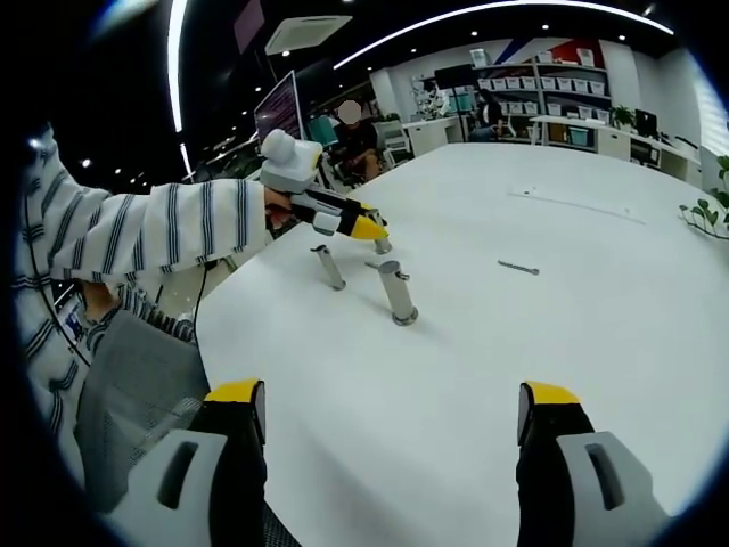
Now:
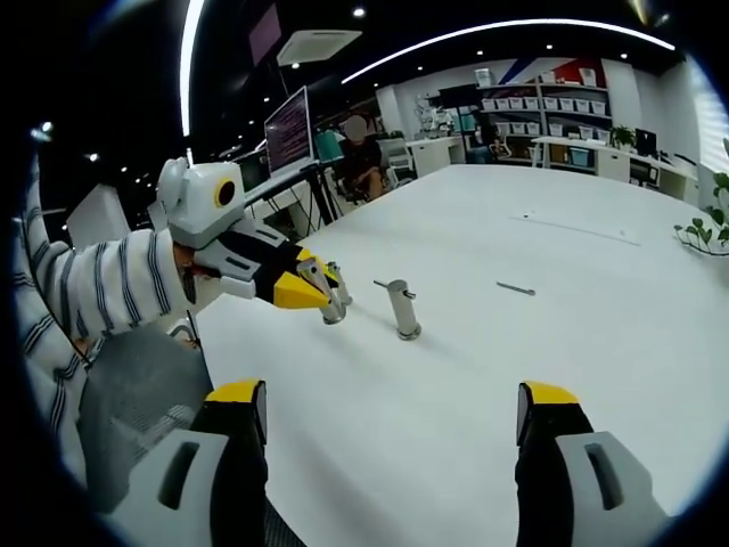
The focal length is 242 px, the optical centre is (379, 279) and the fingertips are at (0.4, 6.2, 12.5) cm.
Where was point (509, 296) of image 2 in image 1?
[509, 276]
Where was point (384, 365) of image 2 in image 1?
[379, 351]
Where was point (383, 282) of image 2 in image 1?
[374, 263]
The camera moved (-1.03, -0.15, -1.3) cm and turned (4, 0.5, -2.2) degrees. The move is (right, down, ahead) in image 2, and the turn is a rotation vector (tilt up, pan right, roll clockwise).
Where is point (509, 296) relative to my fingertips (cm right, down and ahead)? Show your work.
Match in image 1: (509, 276)
Lens distortion: small
Corrected for the turn = (509, 276) rotated by (-4, -0.5, 2.2) degrees = (506, 298)
Shift in x = 506 - 509 = -3 px, too small to triangulate
Depth by eye ≈ 25.9 cm
Right of the camera ≈ 15.5 cm
Down from the camera ≈ 2.1 cm
Offset = (right, down, depth) - fingertips = (15.5, 2.1, 25.9) - (0.4, 6.2, 12.5) = (15.1, -4.1, 13.4) cm
If I closed now, would that point be between the fingertips? no
